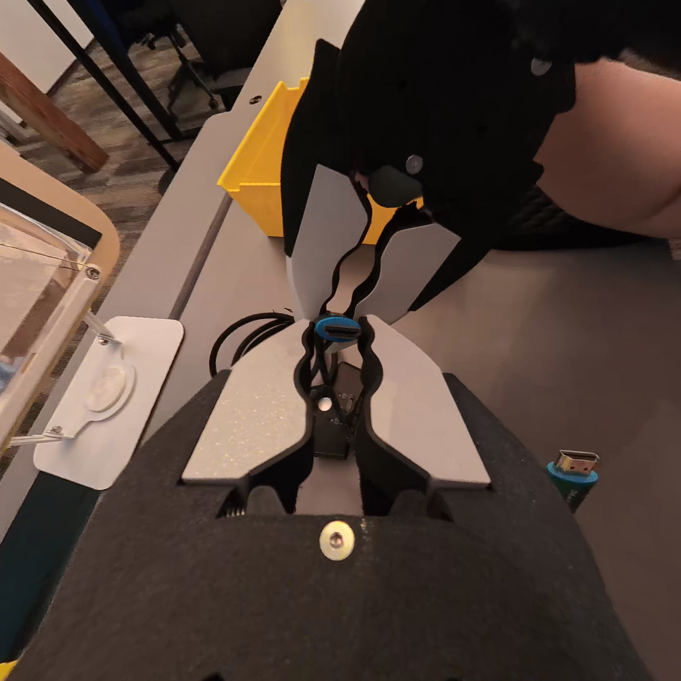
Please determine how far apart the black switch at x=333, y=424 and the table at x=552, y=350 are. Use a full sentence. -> The distance of the black switch at x=333, y=424 from the table at x=552, y=350 is about 225 mm.
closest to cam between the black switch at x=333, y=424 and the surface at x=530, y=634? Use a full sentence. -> Between the black switch at x=333, y=424 and the surface at x=530, y=634, the one more in the foreground is the surface at x=530, y=634.
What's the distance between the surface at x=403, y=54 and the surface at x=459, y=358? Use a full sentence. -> Taking depth into account, the surface at x=403, y=54 and the surface at x=459, y=358 are 257 mm apart.
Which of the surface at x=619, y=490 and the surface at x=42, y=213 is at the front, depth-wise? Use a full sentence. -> From the camera's viewpoint, the closer of the surface at x=619, y=490 and the surface at x=42, y=213 is the surface at x=619, y=490.
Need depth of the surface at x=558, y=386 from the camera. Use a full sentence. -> The image puts the surface at x=558, y=386 at a depth of 264 mm.
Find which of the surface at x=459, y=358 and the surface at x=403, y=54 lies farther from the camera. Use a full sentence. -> Measured from the camera, the farther of the surface at x=459, y=358 and the surface at x=403, y=54 is the surface at x=459, y=358.
